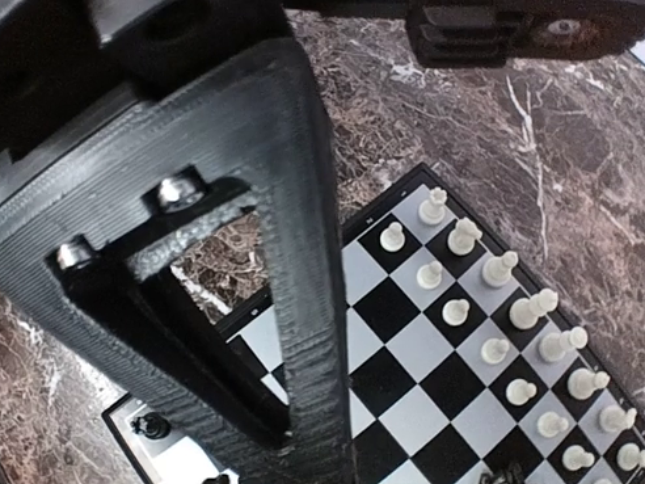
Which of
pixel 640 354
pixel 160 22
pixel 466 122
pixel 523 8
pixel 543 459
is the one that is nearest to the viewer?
pixel 160 22

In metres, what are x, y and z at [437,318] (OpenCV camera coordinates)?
(0.072, 0.047, 0.273)

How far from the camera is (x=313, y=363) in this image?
0.070 metres

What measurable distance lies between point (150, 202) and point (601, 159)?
0.386 meters

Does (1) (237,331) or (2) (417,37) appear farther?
(1) (237,331)

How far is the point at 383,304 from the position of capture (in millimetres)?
277

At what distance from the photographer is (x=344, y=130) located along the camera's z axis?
34.7 cm

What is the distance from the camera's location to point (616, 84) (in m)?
0.367

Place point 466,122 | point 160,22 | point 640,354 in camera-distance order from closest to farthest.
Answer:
point 160,22 → point 640,354 → point 466,122

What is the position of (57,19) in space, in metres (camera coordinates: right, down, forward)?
(-0.028, -0.025, 0.039)

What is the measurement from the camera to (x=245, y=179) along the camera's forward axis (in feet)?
0.197

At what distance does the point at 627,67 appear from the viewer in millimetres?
376

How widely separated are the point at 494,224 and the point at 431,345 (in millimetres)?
107

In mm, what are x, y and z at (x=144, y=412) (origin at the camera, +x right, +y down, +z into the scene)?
(-111, 107, 254)

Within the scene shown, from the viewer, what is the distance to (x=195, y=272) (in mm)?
306

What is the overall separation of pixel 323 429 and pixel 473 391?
0.697 ft

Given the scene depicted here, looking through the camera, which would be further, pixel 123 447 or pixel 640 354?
pixel 640 354

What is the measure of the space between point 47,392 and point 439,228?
0.999 feet

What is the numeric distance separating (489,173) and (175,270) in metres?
0.246

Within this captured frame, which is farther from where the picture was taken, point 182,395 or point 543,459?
point 543,459

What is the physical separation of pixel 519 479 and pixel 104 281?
25.1 centimetres

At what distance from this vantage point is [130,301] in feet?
0.255

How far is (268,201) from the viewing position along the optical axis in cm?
6.1
